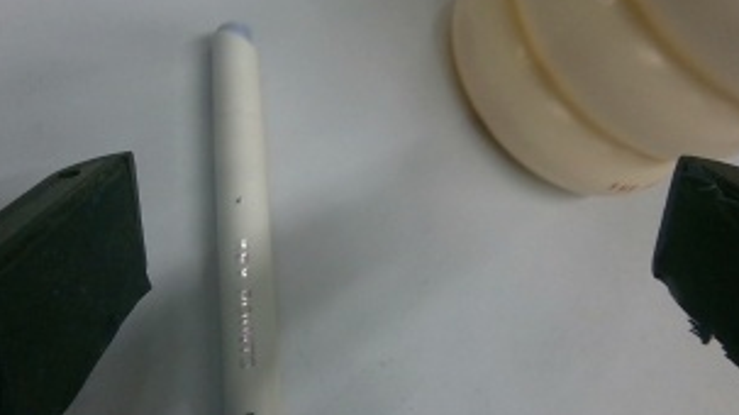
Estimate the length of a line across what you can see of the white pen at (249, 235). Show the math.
Real size ~ 1.2 cm
Opposite edges: (219, 237), (270, 234)
Size in the image = sqrt((270 - 219)**2 + (237 - 234)**2) = 51 px
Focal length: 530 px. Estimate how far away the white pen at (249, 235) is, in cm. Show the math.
Distance = focal length * real size / size in the image = 530 * 1.2 / 51 = 12.5 cm
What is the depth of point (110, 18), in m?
0.142
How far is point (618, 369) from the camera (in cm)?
17.3
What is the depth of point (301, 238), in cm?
14.2
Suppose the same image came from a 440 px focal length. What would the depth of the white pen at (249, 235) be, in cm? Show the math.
Distance = focal length * real size / size in the image = 440 * 1.2 / 51 = 10.4 cm
